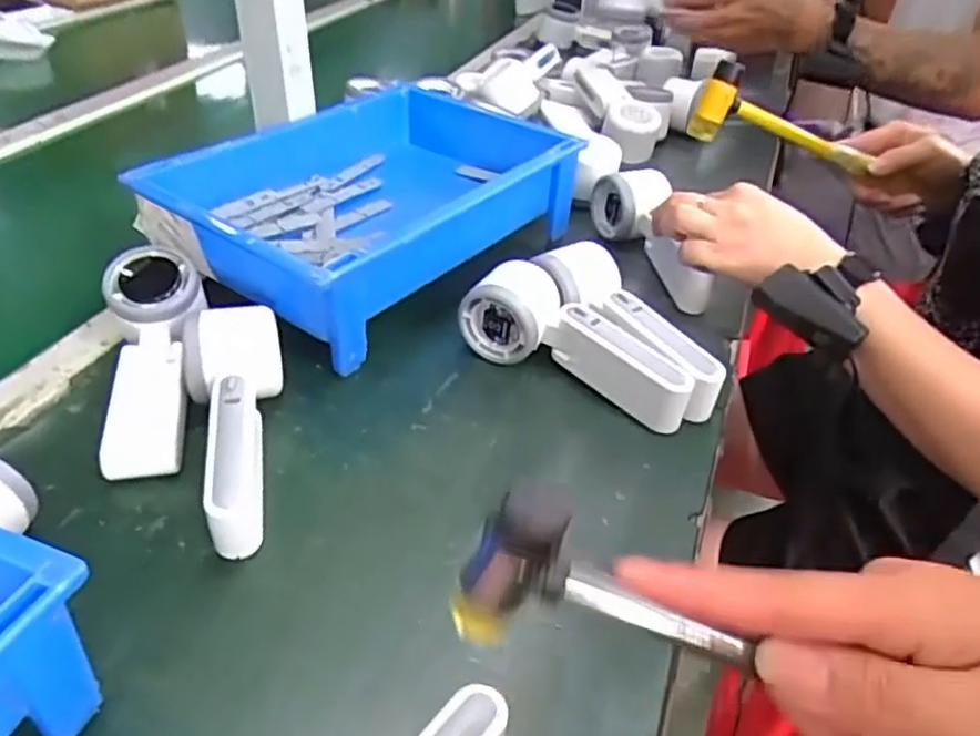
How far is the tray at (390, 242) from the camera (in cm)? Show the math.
Opposite edges: (195, 266), (582, 140)
Physical span ≈ 33.8 cm
Apparent span = sqrt((582 - 195)^2 + (266 - 140)^2) = 407 px
Focal length ≈ 750 px
Distance from the camera = focal length * physical span / apparent span = 750 * 33.8 / 407 = 62.3 cm
